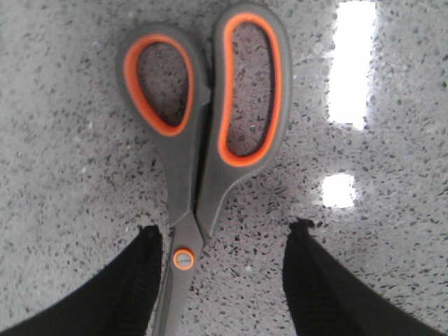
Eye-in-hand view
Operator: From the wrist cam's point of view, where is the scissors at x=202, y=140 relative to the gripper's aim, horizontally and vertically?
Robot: 9 millimeters to the left and 22 millimeters up to line up with the scissors at x=202, y=140.
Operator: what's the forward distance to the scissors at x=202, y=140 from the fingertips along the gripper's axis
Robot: 53 millimeters from the fingertips.
